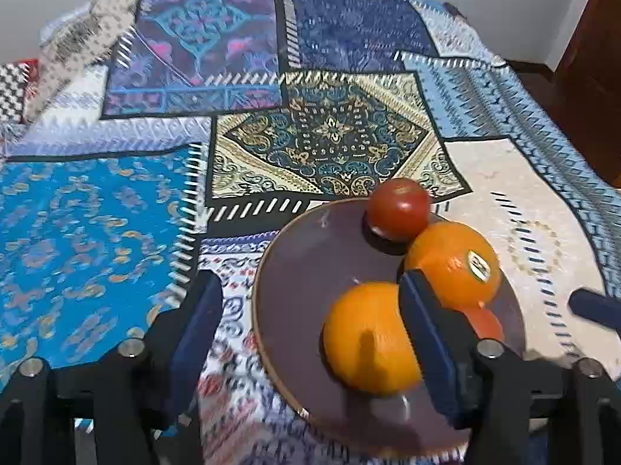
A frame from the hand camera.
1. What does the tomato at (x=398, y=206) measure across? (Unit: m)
0.045 metres.
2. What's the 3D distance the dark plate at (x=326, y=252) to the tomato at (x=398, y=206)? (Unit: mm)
59 millimetres.
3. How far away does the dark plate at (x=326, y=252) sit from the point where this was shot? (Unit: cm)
24.8 centimetres.
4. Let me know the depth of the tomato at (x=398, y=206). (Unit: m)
0.244 metres.
